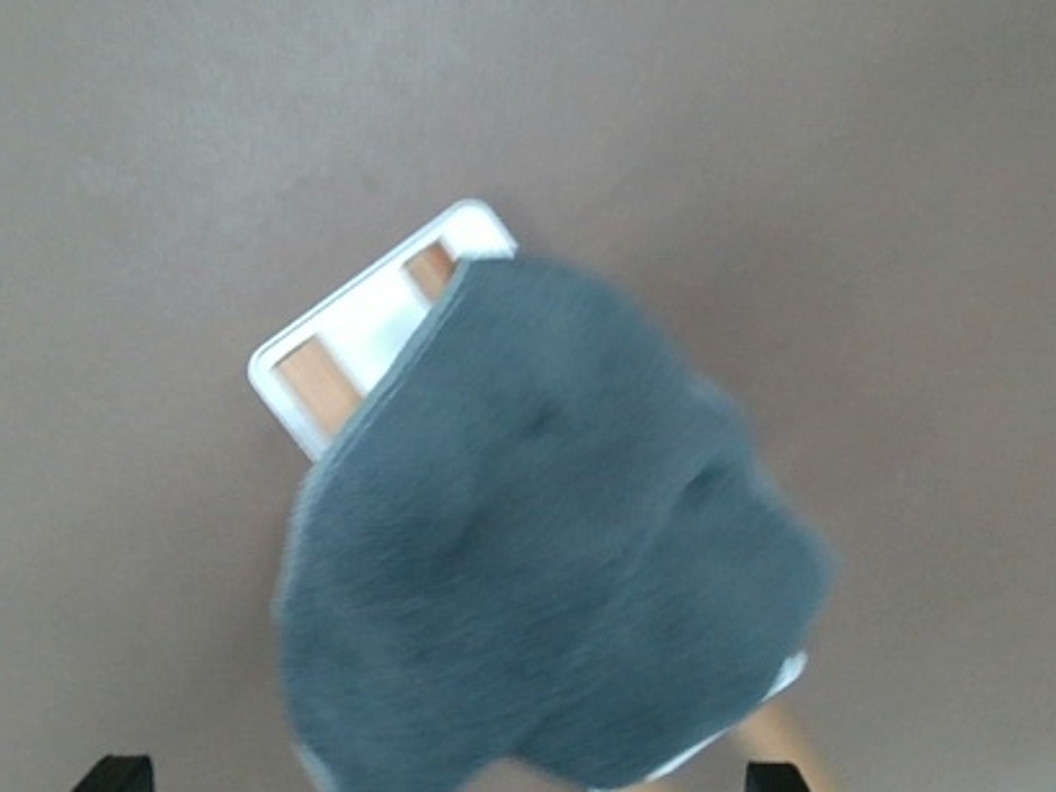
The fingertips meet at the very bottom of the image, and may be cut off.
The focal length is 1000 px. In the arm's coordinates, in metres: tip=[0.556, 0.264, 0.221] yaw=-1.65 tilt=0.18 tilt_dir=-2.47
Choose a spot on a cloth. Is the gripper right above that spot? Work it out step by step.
Cloth: at (535, 550)
Going straight down, the gripper lands at: (428, 556)
Gap right in the image ≈ 0.028 m
Gap up in the image ≈ -0.001 m
Image right, in the arm's axes = (cos(yaw), sin(yaw)) = (cos(-1.65), sin(-1.65)) = (-0.079, -0.997)
Image up, in the arm's axes = (-sin(yaw), cos(yaw)) = (0.997, -0.079)
Move = gap right · image right + gap up · image up = 0.028 · (-0.079, -0.997) + (-0.001) · (0.997, -0.079) = (-0.003, -0.028) m
New position = tip + move = (0.556, 0.264) + (-0.003, -0.028) = (0.553, 0.236) m
Distance to move = √((-0.003)² + (-0.028)²) = 0.028 m
Lined up (within 0.02 m)? 0.028 ≥ 0.02, so no
